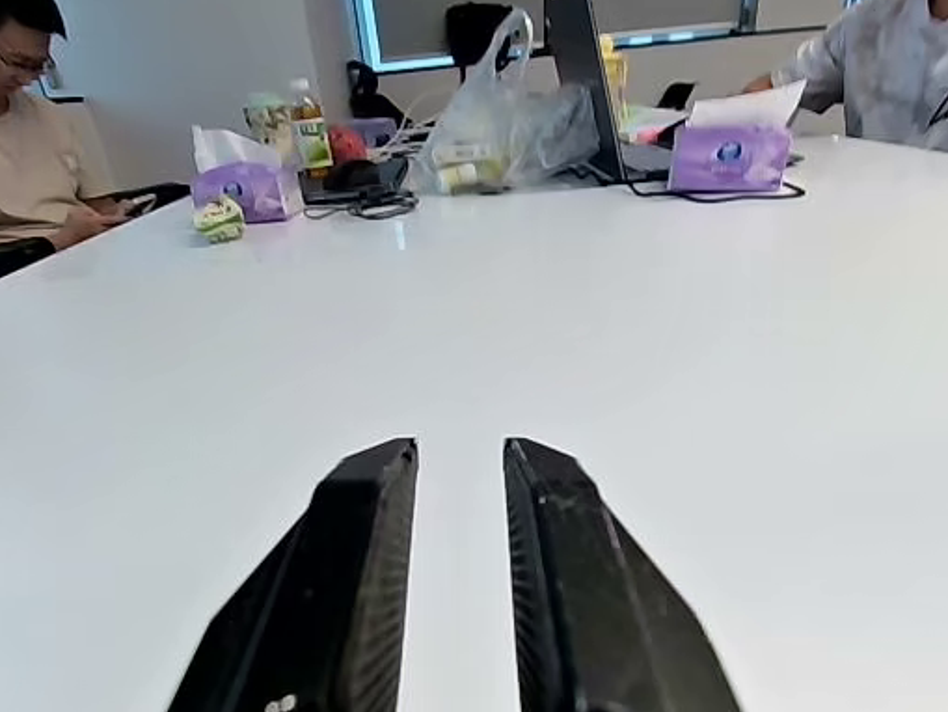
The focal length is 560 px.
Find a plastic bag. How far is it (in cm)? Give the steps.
Position in the image: (503, 136)
Edges: (459, 90), (568, 165)
Size in the image = sqrt((568 - 459)^2 + (165 - 90)^2) = 132 px
Actual size: about 18.1 cm
Distance = focal length * actual size / size in the image = 560 * 18.1 / 132 = 76.8 cm
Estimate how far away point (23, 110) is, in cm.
117.9
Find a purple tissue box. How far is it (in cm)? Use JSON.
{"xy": [727, 157], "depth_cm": 64.4}
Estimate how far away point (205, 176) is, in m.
0.743
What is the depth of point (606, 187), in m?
0.765
